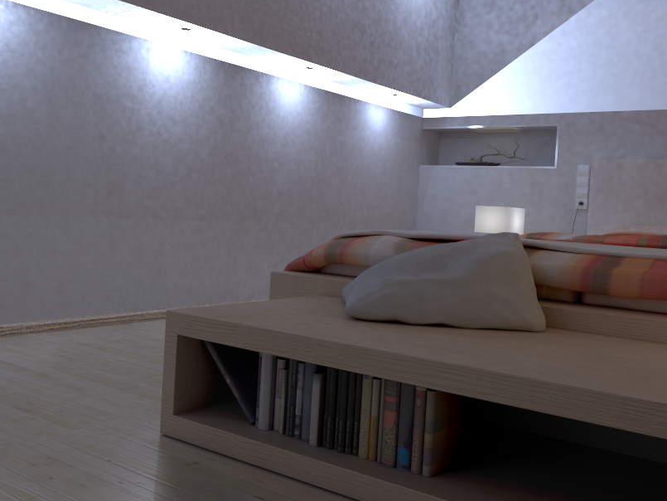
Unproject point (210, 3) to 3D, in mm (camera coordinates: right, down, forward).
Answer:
(-569, -1136, 3339)

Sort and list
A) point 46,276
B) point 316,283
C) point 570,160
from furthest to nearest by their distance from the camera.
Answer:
1. point 570,160
2. point 46,276
3. point 316,283

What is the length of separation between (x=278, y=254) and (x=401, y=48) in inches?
63.5

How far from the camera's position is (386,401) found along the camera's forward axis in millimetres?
1510

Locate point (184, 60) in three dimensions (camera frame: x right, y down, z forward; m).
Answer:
(-0.73, -0.92, 3.53)

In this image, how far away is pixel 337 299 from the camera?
2.21 meters

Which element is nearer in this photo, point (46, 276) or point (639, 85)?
point (46, 276)

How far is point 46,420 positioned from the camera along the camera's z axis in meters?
1.85

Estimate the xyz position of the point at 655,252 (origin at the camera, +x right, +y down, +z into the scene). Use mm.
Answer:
(878, 5, 2031)

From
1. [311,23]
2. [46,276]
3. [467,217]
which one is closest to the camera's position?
[46,276]

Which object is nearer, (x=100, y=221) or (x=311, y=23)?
(x=100, y=221)

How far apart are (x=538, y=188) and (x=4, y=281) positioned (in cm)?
348

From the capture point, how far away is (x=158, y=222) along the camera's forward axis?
3485 millimetres

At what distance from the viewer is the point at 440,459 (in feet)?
4.92

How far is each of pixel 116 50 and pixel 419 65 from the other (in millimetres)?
2364

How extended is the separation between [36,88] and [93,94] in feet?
0.89

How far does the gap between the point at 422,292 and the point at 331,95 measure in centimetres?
295

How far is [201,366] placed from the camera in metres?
1.84

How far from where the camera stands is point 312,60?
13.1ft

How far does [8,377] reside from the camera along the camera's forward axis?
2245 mm

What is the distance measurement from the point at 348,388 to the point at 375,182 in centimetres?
355

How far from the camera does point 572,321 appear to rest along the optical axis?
1.86 metres

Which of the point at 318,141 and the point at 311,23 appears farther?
the point at 318,141
